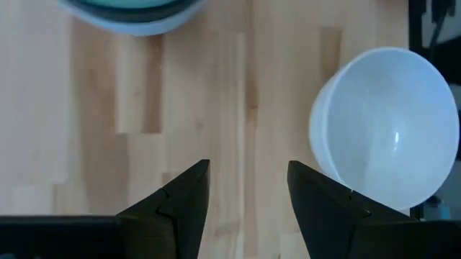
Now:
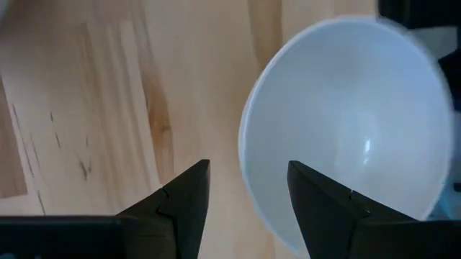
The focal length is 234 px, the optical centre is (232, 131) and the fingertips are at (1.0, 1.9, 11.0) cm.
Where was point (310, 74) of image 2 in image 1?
[362, 85]
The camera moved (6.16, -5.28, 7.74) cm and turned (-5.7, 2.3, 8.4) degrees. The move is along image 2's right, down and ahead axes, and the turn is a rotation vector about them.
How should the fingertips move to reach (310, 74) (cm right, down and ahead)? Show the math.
Match in image 1: (362, 85)
Lens distortion: small
Corrected for the turn = (362, 85) rotated by (5.7, -2.3, -8.4) degrees = (344, 43)
Shift in x = 344 - 310 = 34 px
Pixels from centre = 344 - 232 = 112 px
Depth = (focal length * move right - pixels from centre * move ahead) / shift = (234 * 6.16 - 112 * 7.74) / 34 = (1441.44 - 866.88) / 34 = 574.56 / 34 = 16.9 cm
Right of the camera = (x - centre x) * depth / focal length = (310 - 232) * 16.9 / 234 = 5.6 cm
Down from the camera = (y - centre y) * depth / focal length = (74 - 131) * 16.9 / 234 = -4.1 cm
Offset = (right, down, depth) - fingertips = (5.6, -4.1, 16.9) - (1.0, 1.9, 11.0) = (4.6, -6.0, 5.9) cm
If I closed now, would that point be between the fingertips? no
